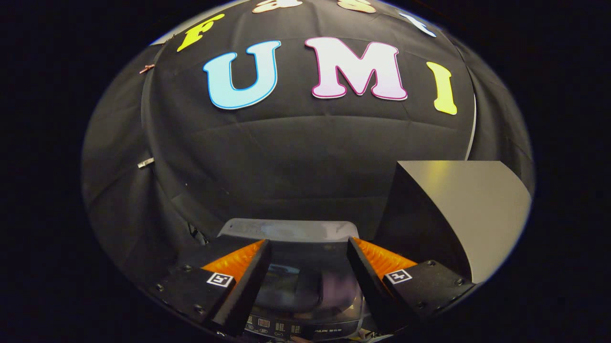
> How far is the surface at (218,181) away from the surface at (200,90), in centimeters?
About 37.1cm.
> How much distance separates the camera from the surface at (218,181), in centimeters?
About 49.3cm.
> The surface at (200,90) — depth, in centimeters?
About 32.3cm.
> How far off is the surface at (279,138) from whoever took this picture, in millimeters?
About 411mm.
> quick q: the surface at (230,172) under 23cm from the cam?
No.
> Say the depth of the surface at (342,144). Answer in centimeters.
About 41.3cm.
